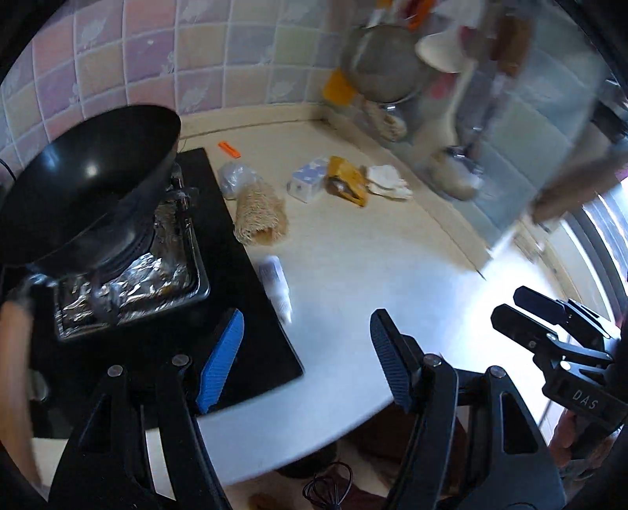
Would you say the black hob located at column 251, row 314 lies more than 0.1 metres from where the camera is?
Yes.
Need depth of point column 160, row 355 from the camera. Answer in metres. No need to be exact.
~0.19 metres.
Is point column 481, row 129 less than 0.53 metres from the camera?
Yes.
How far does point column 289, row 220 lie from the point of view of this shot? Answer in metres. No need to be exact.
~0.34 metres.
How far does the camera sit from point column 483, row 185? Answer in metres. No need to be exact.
~0.32 metres.
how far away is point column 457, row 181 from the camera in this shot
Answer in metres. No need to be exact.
~0.35 metres.
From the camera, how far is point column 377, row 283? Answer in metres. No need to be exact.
~0.31 metres.
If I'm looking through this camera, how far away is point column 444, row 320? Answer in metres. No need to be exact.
~0.29 metres.
